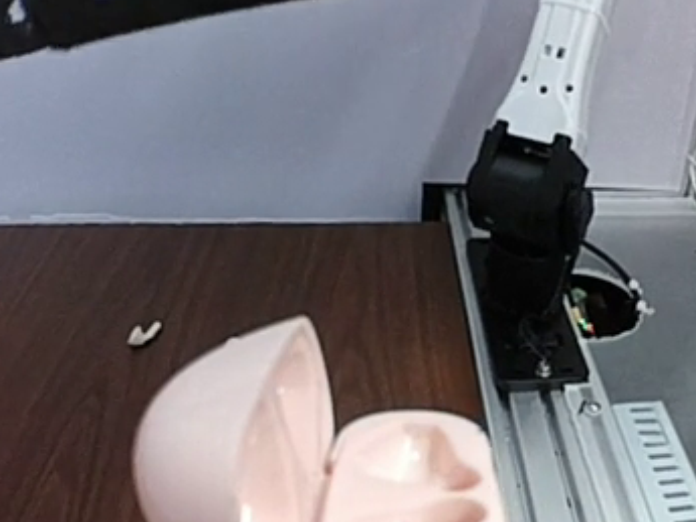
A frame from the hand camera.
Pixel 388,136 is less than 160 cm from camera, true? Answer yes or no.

Yes

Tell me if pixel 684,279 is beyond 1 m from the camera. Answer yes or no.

No

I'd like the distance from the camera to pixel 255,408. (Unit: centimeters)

Around 7.1 cm

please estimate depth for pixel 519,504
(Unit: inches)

Around 14.9 in

